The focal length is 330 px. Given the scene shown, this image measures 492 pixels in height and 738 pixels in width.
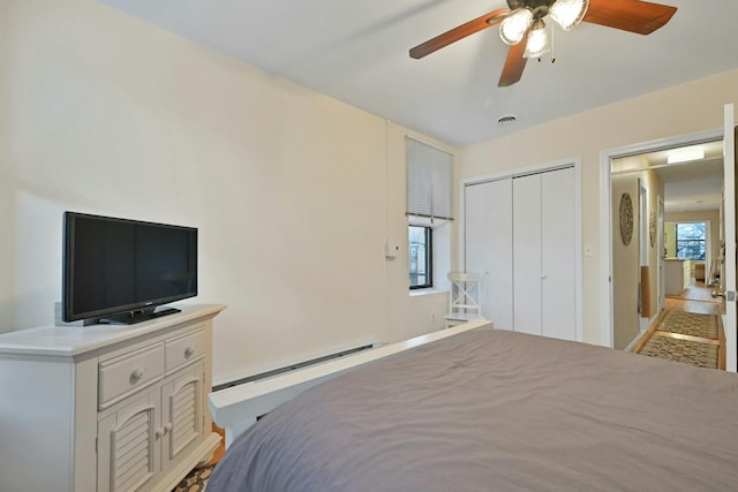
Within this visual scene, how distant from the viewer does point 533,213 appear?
344cm

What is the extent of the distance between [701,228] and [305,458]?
47.9 feet

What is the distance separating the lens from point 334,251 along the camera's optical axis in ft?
9.27

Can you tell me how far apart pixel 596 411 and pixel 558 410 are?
10 cm

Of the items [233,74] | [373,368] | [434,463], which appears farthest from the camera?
[233,74]

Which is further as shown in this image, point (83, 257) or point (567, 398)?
point (83, 257)

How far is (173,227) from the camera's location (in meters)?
1.73

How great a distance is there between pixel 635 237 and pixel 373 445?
4.57m

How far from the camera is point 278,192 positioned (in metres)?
2.46

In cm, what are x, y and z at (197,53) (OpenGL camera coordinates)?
(-108, 121, -207)

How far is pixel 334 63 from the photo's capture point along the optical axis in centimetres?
229

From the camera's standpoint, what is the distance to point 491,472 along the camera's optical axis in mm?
609

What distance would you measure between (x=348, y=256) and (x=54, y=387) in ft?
6.74

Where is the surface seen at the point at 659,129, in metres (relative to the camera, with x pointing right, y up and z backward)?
(2.31, 0.93, -2.63)

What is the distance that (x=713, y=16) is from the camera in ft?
5.91

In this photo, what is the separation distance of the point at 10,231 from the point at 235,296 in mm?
1104

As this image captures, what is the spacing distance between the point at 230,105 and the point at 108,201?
0.95 metres

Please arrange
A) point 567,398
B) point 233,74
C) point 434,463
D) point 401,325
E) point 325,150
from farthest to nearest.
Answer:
point 401,325 → point 325,150 → point 233,74 → point 567,398 → point 434,463

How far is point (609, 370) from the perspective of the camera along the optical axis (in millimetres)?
1154

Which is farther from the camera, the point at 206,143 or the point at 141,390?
the point at 206,143

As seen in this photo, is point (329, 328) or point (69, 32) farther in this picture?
point (329, 328)

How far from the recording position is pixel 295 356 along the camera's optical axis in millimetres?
2533

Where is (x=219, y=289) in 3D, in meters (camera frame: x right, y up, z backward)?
(-0.97, -0.29, -2.14)
